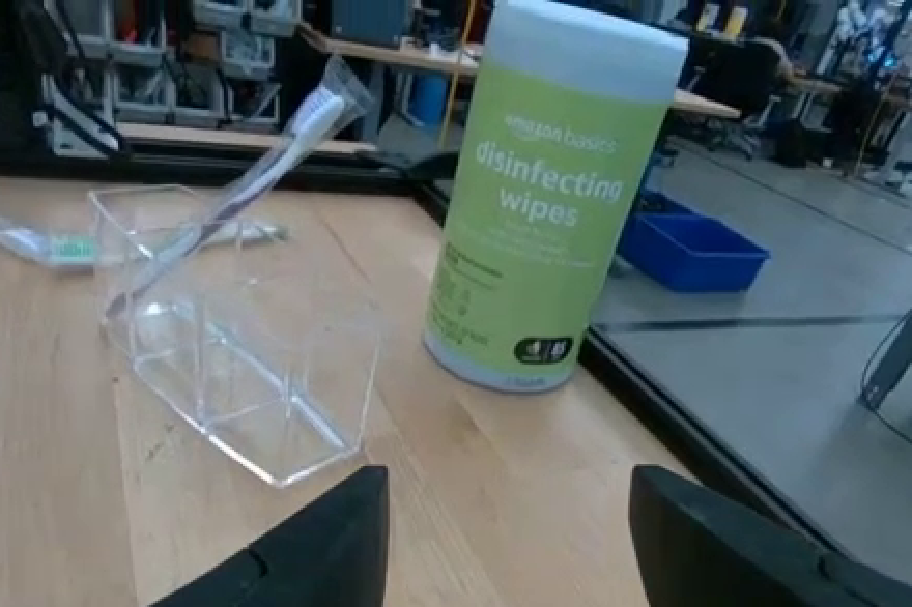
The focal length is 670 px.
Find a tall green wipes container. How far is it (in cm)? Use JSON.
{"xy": [581, 69], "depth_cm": 32.0}
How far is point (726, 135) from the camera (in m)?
5.524
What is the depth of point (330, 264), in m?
0.533
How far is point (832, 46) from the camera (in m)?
5.054
